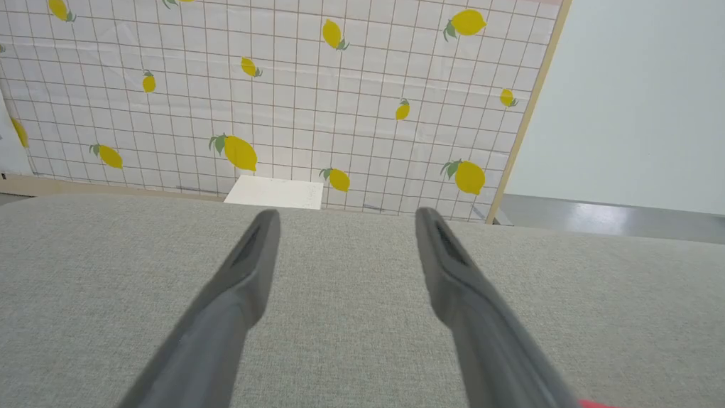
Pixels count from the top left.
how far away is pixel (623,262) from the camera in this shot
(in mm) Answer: I'd say 389 millimetres.
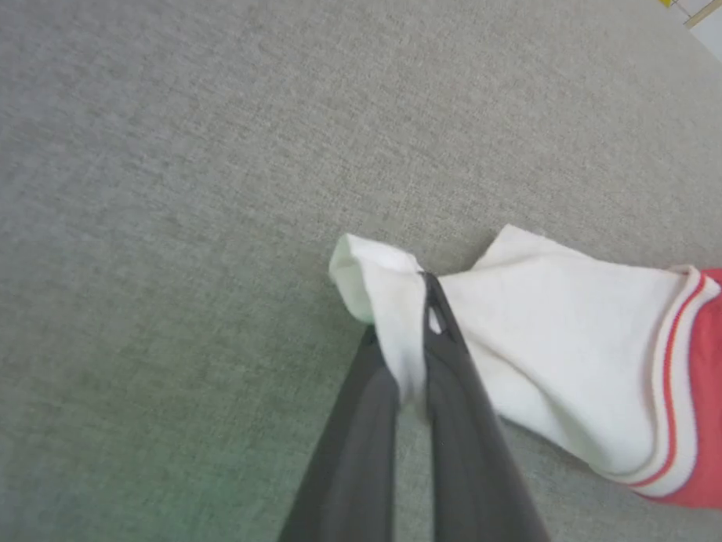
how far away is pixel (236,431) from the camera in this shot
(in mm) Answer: I'd say 107 millimetres.
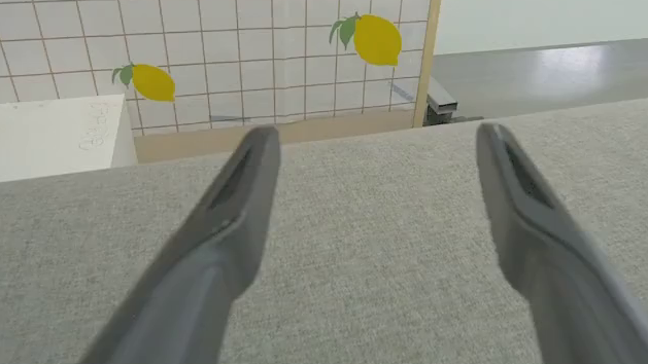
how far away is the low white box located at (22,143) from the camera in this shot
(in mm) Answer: I'd say 644 millimetres.
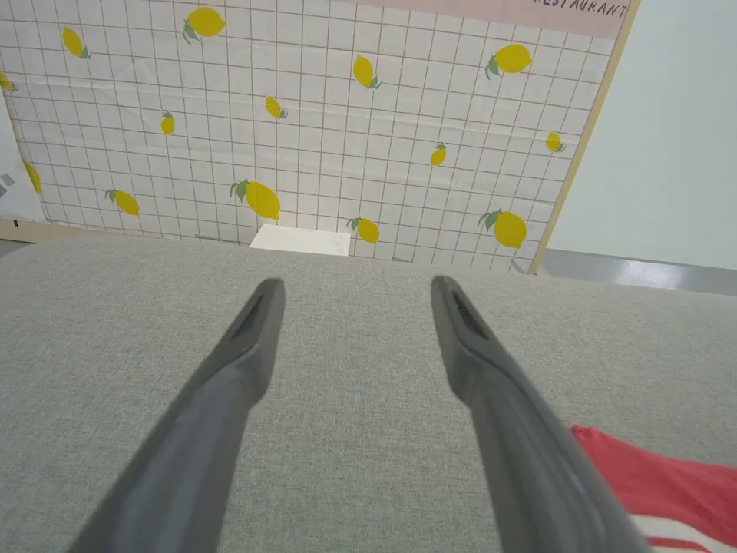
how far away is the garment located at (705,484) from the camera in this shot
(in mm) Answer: I'd say 208 millimetres.
